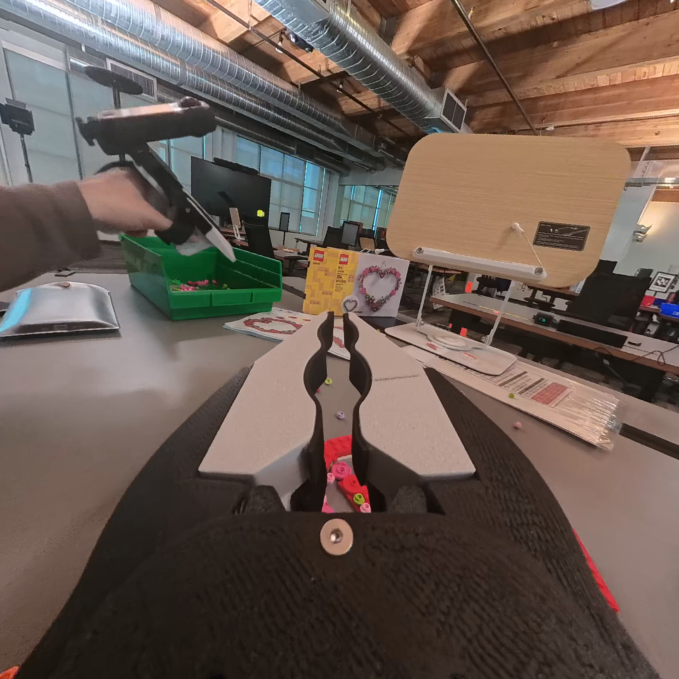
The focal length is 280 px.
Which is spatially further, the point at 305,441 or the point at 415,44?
the point at 415,44

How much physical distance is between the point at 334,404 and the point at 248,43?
19.512 ft

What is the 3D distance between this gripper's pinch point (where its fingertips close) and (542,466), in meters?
0.26

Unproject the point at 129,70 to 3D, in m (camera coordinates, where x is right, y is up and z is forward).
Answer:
(-3.420, 4.382, 4.642)

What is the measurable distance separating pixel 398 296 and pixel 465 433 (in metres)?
0.64

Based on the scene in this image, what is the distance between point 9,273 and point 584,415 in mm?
669

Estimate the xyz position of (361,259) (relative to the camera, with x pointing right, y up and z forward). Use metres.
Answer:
(0.048, 0.171, 0.609)

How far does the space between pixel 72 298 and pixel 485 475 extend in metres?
0.57

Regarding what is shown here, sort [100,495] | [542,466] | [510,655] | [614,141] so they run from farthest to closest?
[614,141] > [542,466] > [100,495] > [510,655]

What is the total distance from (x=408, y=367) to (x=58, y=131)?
25.054 ft

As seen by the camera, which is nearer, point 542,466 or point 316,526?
point 316,526

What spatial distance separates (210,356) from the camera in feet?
1.20

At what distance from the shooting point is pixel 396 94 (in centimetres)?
340.5

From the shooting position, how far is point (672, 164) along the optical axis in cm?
452.0

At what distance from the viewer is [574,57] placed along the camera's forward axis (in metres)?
3.25

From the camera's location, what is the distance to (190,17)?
3.95m

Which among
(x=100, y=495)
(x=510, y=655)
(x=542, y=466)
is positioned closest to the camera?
(x=510, y=655)

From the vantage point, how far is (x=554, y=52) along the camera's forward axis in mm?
3356

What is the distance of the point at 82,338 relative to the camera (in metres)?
0.36

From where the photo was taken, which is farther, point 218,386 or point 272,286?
point 272,286

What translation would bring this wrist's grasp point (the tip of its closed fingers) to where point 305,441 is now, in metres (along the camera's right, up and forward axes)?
(-0.008, -0.039, -0.082)

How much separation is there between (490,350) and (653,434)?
0.819ft

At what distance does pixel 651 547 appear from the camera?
203 millimetres

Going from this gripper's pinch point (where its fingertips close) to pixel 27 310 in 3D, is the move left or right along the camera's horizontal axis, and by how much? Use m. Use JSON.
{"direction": "left", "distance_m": 0.402}

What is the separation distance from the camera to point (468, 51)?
12.227 ft

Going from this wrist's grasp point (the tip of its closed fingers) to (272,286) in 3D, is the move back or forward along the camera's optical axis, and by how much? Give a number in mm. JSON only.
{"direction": "forward", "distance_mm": 421}

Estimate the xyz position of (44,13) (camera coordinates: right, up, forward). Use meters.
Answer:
(-3.340, 3.693, 3.228)
